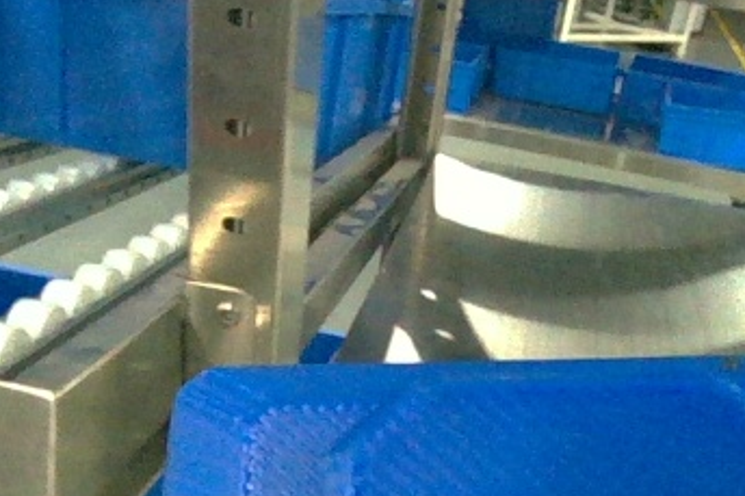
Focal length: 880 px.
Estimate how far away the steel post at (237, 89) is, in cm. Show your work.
Real size ≈ 6.0 cm
Edge pixels: (189, 88), (317, 91)
Size in the image = √((317 - 189)² + (91 - 88)²) = 128 px
Depth = focal length × real size / size in the image = 880 × 6.0 / 128 = 41.2 cm
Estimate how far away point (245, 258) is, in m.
0.44
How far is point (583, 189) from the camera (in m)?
1.04
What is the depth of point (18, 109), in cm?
84.0
